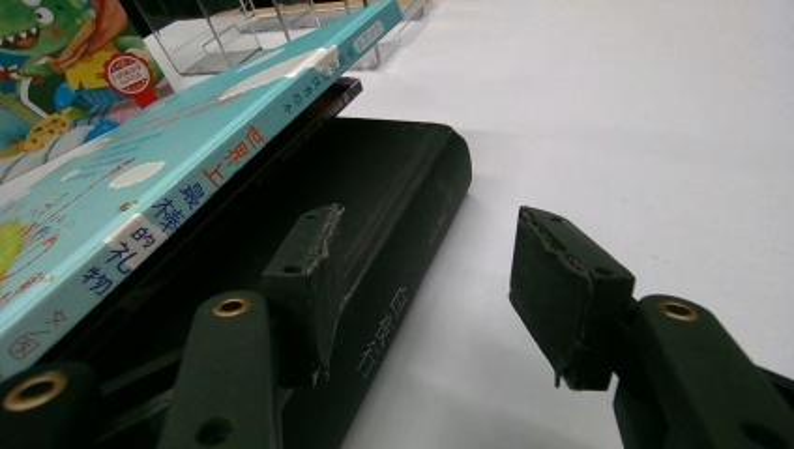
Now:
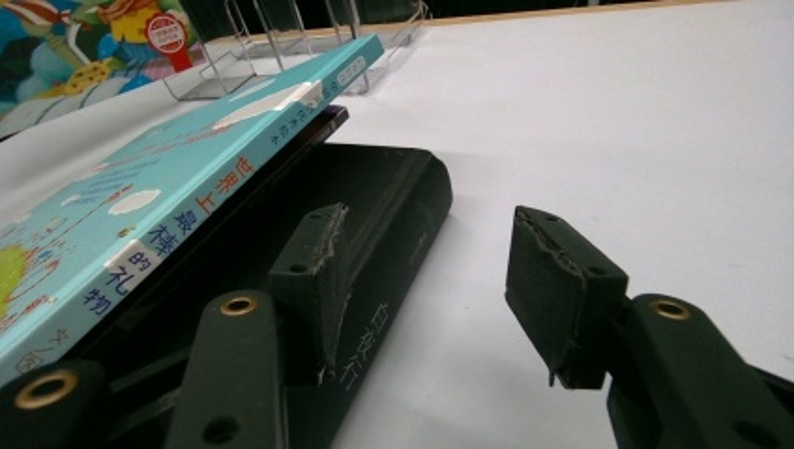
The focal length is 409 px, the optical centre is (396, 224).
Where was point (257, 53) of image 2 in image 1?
[262, 27]
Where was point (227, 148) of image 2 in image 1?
[237, 118]
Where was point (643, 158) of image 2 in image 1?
[674, 137]
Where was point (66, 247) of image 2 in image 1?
[64, 223]
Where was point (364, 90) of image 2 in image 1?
[375, 65]
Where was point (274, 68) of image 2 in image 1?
[281, 41]
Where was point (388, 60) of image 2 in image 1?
[400, 34]
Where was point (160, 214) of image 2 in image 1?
[164, 186]
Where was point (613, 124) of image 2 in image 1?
[641, 102]
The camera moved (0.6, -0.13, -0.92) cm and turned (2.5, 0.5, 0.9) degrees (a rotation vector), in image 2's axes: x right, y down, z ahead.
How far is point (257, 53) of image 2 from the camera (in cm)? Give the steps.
In image 1: (262, 27)
Lens distortion: small
Without the rotation = (262, 27) rotated by (-2.5, -0.5, -0.9) degrees = (258, 50)
Parallax in y = 50 − 53 = -3 px, too small to triangulate
Estimated depth ≈ 48.5 cm
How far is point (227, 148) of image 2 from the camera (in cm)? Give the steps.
In image 1: (237, 118)
Lens distortion: small
Without the rotation = (237, 118) rotated by (-2.5, -0.5, -0.9) degrees = (233, 139)
Parallax in y = 139 − 148 = -9 px, too small to triangulate
Estimated depth ≈ 13.7 cm
